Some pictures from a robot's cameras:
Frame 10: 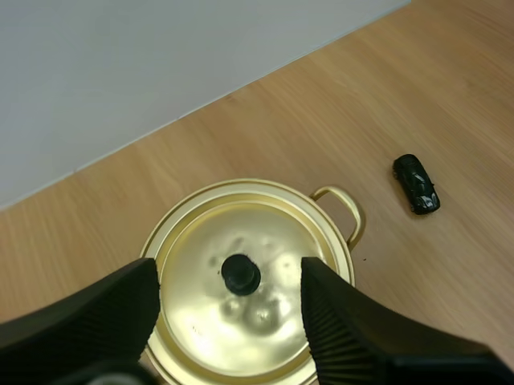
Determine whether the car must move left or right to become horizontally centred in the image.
left

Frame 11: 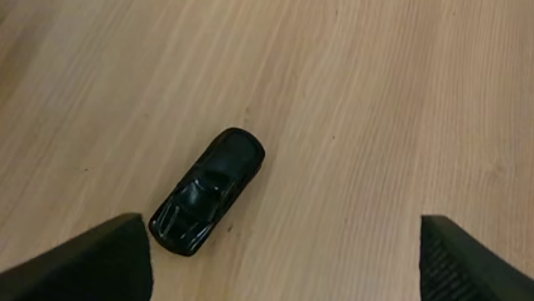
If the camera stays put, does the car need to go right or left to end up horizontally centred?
right

